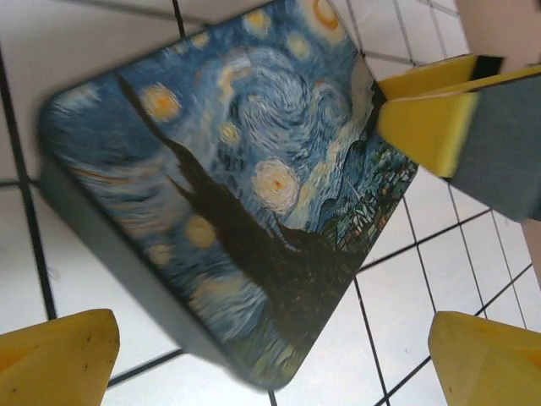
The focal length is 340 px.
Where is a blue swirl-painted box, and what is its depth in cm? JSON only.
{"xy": [232, 164], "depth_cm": 12.9}
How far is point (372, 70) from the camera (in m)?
0.343
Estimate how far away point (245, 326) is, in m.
0.119
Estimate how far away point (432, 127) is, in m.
0.130
